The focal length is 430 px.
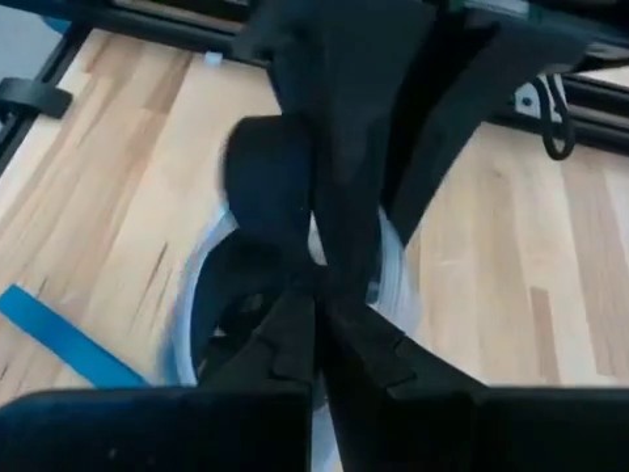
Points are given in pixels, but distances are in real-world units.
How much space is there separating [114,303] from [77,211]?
0.250ft

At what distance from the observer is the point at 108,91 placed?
34.6 centimetres

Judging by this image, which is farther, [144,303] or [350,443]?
[144,303]

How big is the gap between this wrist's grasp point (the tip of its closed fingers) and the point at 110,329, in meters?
0.203

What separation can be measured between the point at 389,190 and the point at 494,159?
1.053 ft

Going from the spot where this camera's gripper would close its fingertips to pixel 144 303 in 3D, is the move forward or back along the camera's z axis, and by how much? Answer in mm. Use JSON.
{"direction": "forward", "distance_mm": 162}

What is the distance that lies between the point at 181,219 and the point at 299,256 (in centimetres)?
21.6

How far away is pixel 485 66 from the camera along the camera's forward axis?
97 mm

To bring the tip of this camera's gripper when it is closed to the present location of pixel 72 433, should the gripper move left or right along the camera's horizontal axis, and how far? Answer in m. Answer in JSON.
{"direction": "left", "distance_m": 0.022}

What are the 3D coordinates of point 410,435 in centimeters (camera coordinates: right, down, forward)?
(1.2, 2.5, 5.5)

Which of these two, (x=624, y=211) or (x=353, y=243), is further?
(x=624, y=211)

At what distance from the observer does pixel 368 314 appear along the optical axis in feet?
0.281

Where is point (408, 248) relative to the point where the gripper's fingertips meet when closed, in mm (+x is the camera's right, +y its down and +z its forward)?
(69, -9, 224)

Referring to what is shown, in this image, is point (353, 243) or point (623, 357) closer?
point (353, 243)

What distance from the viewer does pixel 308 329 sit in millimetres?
78

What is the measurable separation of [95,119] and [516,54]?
327 mm

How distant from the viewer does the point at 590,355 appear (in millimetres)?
321

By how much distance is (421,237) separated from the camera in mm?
340

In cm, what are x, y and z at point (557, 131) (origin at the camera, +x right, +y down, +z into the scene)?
(22.5, -9.7, 41.1)

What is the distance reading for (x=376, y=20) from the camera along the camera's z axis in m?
0.084

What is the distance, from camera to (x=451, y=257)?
0.337m

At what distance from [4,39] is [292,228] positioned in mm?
416

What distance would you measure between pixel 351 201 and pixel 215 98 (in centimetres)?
29.8

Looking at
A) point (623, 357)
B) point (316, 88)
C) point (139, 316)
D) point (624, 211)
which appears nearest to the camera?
point (316, 88)

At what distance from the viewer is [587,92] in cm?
44.2

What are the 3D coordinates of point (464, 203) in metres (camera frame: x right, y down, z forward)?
(0.124, -0.027, 0.365)

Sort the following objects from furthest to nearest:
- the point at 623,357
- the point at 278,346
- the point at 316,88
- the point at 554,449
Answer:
1. the point at 623,357
2. the point at 316,88
3. the point at 278,346
4. the point at 554,449
